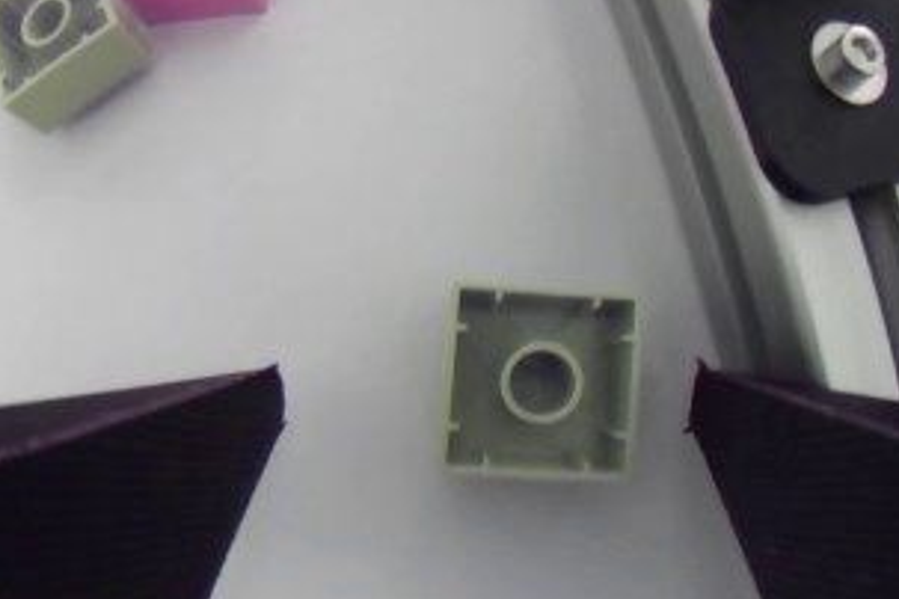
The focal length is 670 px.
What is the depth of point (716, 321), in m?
0.13
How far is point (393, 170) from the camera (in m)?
0.14
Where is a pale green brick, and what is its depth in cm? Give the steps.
Position in the image: (538, 381)
Endpoints: (447, 378), (636, 391)
Span in the image = √((636 - 447)² + (391 - 378)²) = 189 px
True span ≈ 3.2 cm
Depth = focal length × true span / span in the image = 670 × 3.2 / 189 = 11.3 cm
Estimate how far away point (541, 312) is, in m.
0.12
